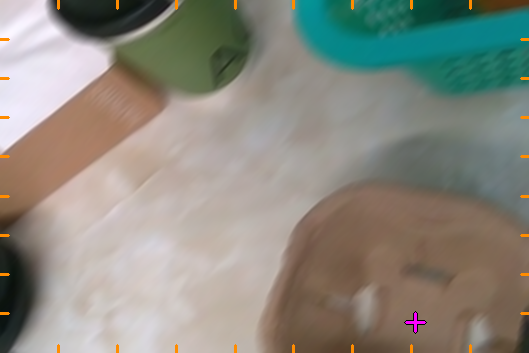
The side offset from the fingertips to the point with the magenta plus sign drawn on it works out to 81 mm right.
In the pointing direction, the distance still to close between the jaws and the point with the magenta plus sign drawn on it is 125 mm.
